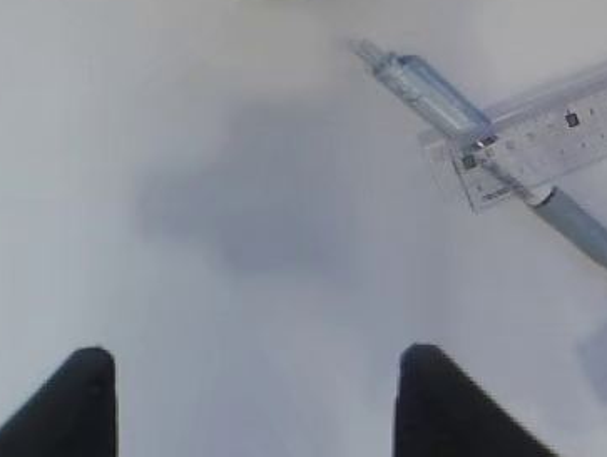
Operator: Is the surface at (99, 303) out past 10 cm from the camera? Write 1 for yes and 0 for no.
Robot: 1
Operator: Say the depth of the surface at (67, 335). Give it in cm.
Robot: about 27.7 cm
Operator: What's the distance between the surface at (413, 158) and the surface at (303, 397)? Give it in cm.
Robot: about 10.1 cm
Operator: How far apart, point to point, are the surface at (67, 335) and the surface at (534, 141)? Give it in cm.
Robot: about 19.2 cm
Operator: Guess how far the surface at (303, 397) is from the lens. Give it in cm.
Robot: about 30.1 cm
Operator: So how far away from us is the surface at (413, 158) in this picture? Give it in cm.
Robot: about 32.6 cm
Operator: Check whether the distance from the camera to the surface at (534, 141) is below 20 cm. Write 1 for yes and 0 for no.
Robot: 0
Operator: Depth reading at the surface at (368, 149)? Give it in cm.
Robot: about 32.0 cm
